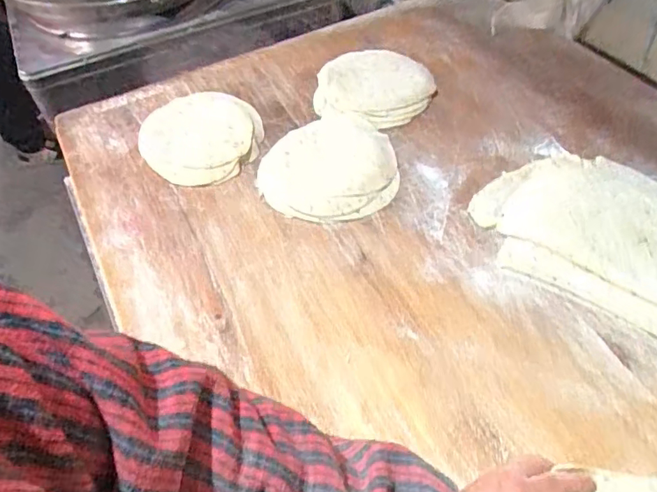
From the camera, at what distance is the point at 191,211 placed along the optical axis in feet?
2.108

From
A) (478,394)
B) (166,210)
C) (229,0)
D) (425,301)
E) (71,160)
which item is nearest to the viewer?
(478,394)

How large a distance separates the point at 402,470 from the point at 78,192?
57.4 cm

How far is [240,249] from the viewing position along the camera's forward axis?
0.600 m

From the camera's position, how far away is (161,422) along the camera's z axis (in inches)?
10.42

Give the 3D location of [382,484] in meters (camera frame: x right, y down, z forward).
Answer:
(0.035, 0.156, 0.331)

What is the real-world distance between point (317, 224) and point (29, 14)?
3.705ft

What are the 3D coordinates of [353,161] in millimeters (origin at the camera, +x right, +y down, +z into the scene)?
(31, -107, 640)

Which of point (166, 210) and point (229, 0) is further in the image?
point (229, 0)

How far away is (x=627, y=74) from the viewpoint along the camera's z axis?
2.493 feet

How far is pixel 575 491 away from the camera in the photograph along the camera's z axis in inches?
15.48

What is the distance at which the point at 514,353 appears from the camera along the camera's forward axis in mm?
497

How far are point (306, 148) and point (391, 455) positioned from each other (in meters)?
0.432

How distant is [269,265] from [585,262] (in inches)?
13.47

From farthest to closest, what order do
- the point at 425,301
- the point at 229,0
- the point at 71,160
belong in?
the point at 229,0
the point at 71,160
the point at 425,301

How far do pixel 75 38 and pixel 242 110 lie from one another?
2.688 feet

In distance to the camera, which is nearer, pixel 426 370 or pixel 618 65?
pixel 426 370

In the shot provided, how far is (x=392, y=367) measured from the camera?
0.495m

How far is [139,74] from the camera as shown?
4.074 feet

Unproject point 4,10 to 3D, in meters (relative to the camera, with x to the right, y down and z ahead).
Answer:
(-0.841, -0.612, 1.311)

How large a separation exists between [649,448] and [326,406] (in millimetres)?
285

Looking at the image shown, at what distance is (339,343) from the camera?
51.5cm

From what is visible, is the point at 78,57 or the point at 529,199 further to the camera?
the point at 78,57
